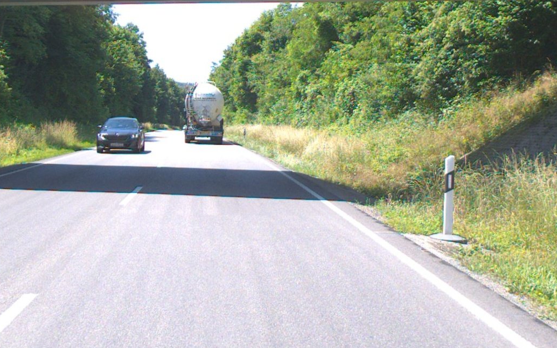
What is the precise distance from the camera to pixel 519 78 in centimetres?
2904

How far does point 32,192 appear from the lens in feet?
57.9

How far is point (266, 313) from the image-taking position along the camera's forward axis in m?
6.99

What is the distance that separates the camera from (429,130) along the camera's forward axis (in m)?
27.7

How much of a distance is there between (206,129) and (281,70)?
21.9m

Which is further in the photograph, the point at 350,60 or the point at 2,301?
the point at 350,60

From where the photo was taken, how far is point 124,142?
38698mm

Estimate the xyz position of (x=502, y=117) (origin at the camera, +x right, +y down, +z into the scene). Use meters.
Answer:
(6.62, -1.59, 25.95)

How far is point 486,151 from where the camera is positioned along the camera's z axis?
81.9ft

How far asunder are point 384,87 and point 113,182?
72.7 feet

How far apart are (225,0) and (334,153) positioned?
6.53m

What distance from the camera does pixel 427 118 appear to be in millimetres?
33541

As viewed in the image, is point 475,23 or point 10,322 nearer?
point 10,322

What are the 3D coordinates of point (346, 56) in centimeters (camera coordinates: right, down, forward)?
(418, -690, 5375)

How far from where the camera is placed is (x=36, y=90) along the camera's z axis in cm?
6170

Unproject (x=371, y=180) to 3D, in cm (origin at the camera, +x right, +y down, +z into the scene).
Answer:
(285, 19, 2681)

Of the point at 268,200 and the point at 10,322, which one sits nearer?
the point at 10,322

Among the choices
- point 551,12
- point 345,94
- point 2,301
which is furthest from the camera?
point 345,94

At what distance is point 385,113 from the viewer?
39.0 meters

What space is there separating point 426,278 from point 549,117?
1686 cm

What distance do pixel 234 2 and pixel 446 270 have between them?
17.8 metres

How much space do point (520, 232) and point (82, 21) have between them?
57.4m

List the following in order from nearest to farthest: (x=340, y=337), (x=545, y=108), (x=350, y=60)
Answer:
1. (x=340, y=337)
2. (x=545, y=108)
3. (x=350, y=60)
